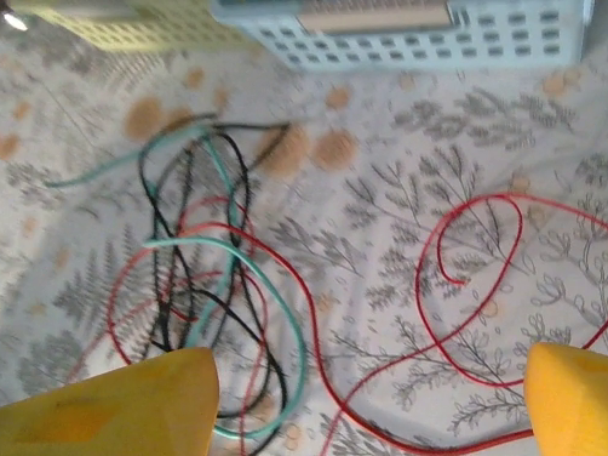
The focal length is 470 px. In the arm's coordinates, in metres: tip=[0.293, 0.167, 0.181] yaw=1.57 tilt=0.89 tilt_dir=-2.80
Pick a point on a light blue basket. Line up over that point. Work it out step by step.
Light blue basket: pixel (423, 20)
Going straight down, the gripper lands at: (497, 373)
Offset right in the picture ~ -0.004 m
Offset up in the picture ~ 0.156 m
Picture right, in the arm's axes = (cos(yaw), sin(yaw)) = (cos(1.57), sin(1.57)) = (0.001, 1.000)
Picture up, in the arm's axes = (-sin(yaw), cos(yaw)) = (-1.000, 0.001)
Move = offset right * picture right + offset up * picture up = -0.004 * (0.001, 1.000) + 0.156 * (-1.000, 0.001) = (-0.156, -0.004) m
New position = tip + move = (0.293, 0.167) + (-0.156, -0.004) = (0.137, 0.163) m
Length of the move = sqrt((-0.156)**2 + (-0.004)**2) = 0.156 m
Already lined up (within 0.02 m)? 0.156 >= 0.02, so no
